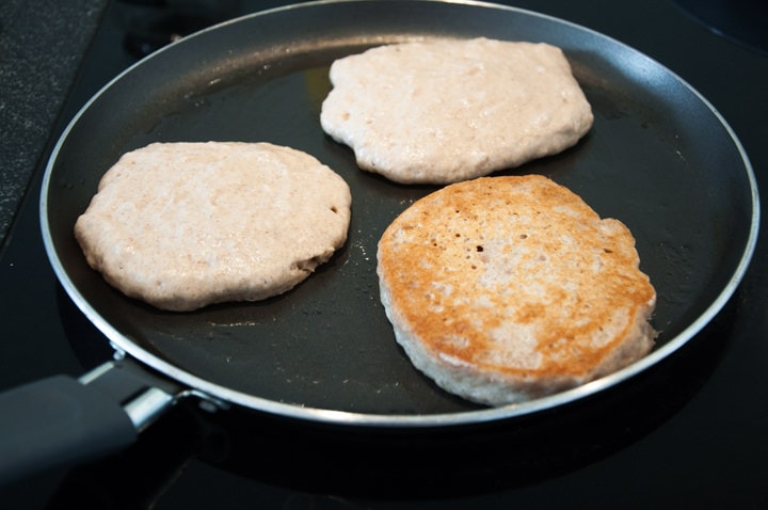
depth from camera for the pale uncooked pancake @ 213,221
45 cm
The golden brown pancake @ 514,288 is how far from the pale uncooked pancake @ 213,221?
12 cm
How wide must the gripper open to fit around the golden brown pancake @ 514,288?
10 cm
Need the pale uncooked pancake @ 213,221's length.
11 cm
